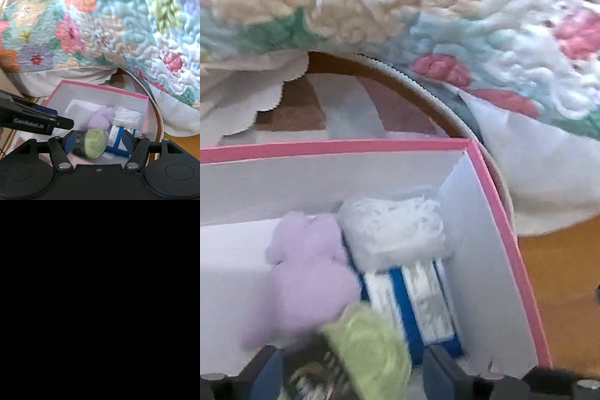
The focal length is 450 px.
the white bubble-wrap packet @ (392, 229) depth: 35.8 cm
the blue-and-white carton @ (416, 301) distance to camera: 36.2 cm
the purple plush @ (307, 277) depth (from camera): 32.3 cm
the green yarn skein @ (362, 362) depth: 26.6 cm
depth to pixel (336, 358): 26.3 cm
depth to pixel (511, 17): 25.1 cm
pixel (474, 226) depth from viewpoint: 35.2 cm
